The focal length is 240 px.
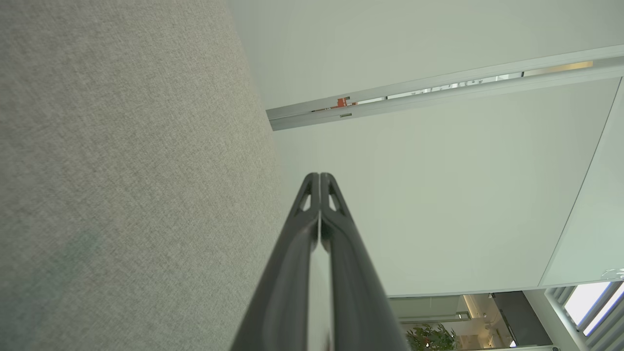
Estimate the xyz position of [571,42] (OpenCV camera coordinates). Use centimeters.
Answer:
(64.2, -31.1, 54.3)

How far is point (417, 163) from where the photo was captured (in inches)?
29.78

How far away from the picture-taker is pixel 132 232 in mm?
149

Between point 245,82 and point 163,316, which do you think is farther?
point 245,82

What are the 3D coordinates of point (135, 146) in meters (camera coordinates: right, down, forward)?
(-0.121, -0.014, 0.158)

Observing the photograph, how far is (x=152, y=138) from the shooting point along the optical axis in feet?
0.564

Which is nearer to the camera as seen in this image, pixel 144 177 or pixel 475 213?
pixel 144 177

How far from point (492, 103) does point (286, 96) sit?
0.579m

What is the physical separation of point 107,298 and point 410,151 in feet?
2.477

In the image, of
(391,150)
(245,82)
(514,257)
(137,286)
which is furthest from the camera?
(514,257)

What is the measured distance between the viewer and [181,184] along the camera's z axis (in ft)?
0.630

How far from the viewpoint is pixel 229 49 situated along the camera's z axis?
30.6cm

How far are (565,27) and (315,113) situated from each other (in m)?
0.654

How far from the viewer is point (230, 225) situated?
248 millimetres

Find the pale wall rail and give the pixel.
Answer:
(438, 92)

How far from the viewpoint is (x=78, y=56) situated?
0.424 ft

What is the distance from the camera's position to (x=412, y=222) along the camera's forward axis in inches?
34.63

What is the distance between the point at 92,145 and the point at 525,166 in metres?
1.000
